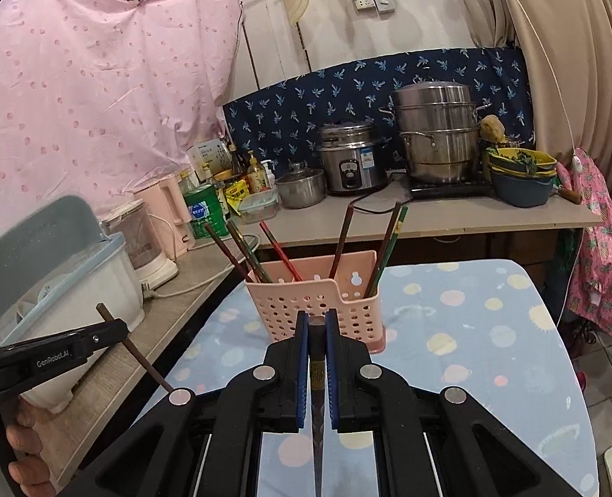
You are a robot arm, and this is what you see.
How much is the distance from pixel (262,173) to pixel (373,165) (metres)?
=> 0.492 m.
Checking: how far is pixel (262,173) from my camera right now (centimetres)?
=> 115.4 cm.
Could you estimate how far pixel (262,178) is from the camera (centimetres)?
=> 116.1 cm.
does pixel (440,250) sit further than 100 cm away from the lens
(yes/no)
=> No.
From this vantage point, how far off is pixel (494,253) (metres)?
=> 0.700 m.
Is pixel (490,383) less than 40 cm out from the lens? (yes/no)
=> Yes.
